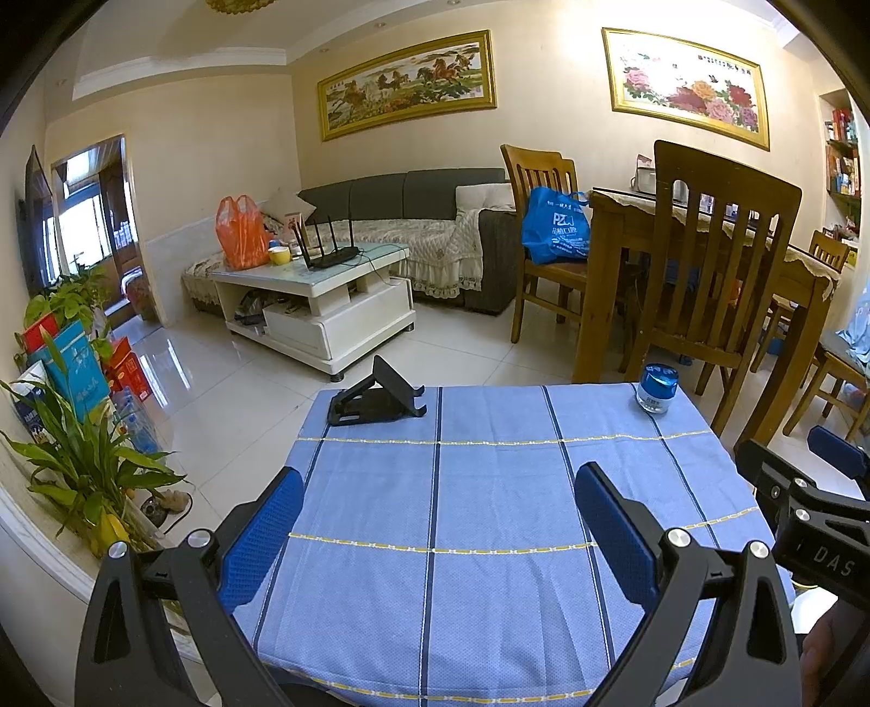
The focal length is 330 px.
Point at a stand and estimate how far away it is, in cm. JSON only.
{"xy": [364, 403], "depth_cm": 49.4}
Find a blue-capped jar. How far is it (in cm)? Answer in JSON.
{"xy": [657, 389], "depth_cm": 42.3}
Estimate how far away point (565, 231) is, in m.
1.247
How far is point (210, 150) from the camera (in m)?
2.043
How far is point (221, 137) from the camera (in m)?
2.067
